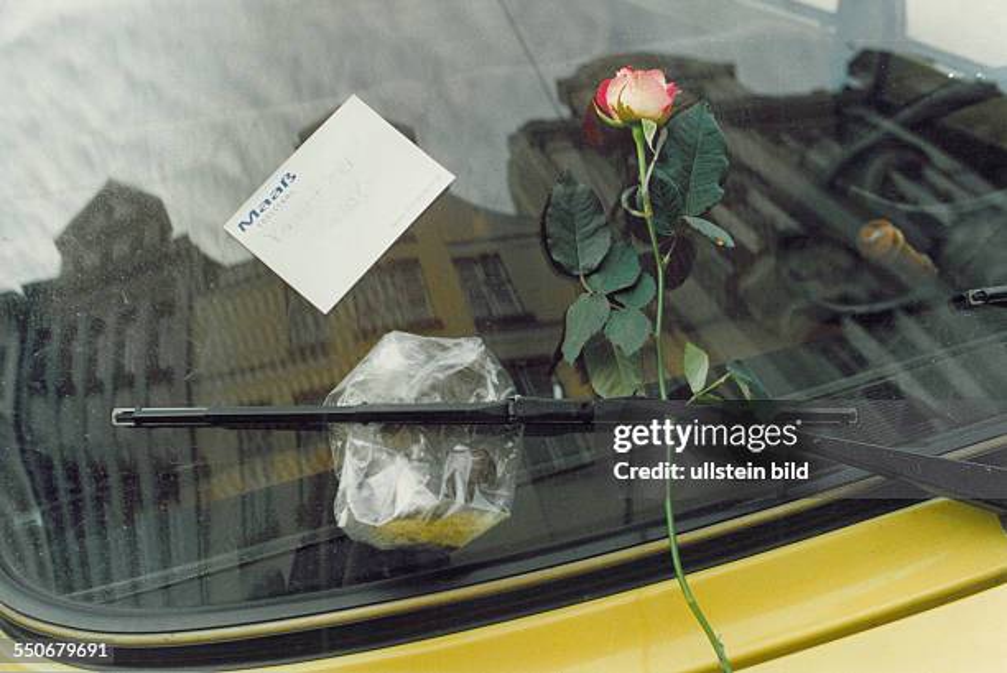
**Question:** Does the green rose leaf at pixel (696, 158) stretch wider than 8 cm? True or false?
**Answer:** false

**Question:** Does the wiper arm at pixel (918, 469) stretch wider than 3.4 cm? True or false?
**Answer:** false

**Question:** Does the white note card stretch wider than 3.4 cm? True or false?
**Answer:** true

